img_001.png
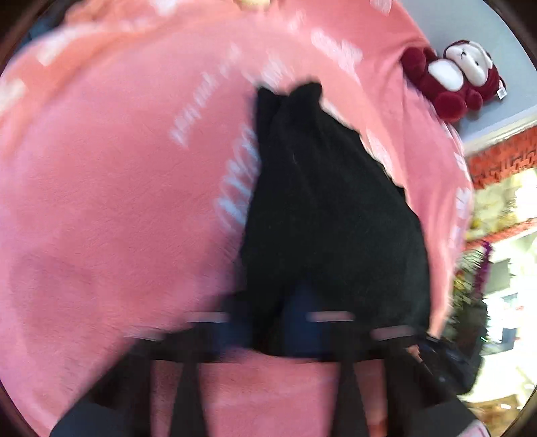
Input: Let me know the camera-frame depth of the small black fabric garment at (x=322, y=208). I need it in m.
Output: 0.152 m.
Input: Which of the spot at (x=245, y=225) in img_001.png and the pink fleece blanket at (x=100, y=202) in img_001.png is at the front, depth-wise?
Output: The pink fleece blanket at (x=100, y=202) in img_001.png.
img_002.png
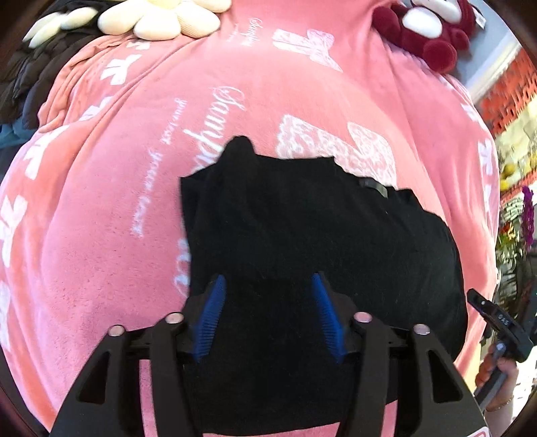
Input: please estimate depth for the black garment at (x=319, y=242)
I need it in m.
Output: 0.169 m.
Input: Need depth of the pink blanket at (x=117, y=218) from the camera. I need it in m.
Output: 0.157 m.
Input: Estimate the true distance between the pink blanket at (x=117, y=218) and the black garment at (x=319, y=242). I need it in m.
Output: 0.186 m.
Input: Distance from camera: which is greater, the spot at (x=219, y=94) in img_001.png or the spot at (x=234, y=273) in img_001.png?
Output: The spot at (x=219, y=94) in img_001.png.
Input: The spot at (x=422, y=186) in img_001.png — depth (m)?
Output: 0.503 m.
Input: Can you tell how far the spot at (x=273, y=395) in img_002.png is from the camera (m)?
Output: 0.114 m.
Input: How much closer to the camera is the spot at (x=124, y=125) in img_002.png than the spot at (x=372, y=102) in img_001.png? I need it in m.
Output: 0.306 m.
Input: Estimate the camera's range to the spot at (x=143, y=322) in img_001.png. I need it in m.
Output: 0.089 m.
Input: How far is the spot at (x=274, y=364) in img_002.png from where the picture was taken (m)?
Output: 0.123 m.
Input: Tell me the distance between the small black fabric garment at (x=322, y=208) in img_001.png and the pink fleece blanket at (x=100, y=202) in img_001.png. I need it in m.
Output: 0.154 m.
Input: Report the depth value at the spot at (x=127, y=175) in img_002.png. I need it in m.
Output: 0.176 m.
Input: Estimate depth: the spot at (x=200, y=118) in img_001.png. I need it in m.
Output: 0.144 m.
